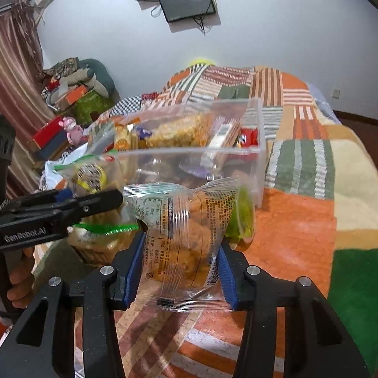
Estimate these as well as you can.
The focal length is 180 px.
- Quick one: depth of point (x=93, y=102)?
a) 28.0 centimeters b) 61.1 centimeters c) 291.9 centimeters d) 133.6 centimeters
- d
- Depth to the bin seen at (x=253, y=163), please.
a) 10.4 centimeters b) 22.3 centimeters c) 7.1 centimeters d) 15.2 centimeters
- d
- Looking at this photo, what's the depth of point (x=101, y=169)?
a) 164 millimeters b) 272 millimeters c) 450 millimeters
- a
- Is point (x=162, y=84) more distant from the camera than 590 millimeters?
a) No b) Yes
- b
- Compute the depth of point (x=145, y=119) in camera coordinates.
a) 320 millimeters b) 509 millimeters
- a
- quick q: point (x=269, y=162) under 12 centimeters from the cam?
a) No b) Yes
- a
